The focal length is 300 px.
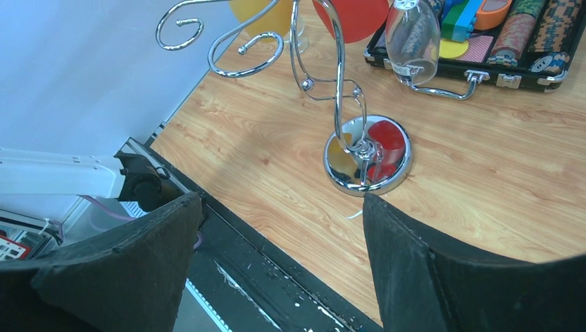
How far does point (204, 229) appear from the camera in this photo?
1.864 feet

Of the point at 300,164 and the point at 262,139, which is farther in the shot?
the point at 262,139

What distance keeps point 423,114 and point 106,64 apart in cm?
70.9

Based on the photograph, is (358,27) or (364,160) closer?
(358,27)

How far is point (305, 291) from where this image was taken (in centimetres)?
44.1

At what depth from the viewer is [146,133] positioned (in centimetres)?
84.4

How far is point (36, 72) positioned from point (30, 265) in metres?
0.772

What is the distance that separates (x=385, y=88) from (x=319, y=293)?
1.215 feet

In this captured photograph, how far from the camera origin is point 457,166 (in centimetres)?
43.2

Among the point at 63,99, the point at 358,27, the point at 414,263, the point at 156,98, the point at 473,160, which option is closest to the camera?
the point at 414,263

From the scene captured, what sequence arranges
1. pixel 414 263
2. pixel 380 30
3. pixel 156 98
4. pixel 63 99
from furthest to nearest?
pixel 156 98 > pixel 63 99 > pixel 380 30 > pixel 414 263

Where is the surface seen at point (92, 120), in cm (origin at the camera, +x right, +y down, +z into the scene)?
(-49.0, -11.0, 73.1)

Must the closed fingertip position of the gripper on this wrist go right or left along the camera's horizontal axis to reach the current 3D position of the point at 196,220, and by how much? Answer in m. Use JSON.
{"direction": "left", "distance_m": 0.040}

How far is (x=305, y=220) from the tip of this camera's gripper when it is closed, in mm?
352

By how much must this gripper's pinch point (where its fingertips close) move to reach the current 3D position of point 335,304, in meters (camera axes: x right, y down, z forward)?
(0.070, 0.180, 0.267)

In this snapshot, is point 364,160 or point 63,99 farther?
point 63,99

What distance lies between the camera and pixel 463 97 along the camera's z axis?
0.466 m

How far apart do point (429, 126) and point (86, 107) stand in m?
0.757

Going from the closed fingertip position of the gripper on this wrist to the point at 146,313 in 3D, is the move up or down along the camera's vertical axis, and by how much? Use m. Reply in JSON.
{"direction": "down", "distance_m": 0.031}

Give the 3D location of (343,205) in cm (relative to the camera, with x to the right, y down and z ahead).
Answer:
(8.6, 6.6, 47.6)

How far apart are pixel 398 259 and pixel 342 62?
294mm

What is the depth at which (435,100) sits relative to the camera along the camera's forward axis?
493 millimetres

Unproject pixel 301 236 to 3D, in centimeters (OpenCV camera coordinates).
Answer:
(1.9, 11.8, 48.2)

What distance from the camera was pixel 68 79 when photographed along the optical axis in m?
0.662

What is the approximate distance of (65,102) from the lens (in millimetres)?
674

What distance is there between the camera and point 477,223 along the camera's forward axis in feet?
1.276

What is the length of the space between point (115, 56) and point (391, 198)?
0.702 m
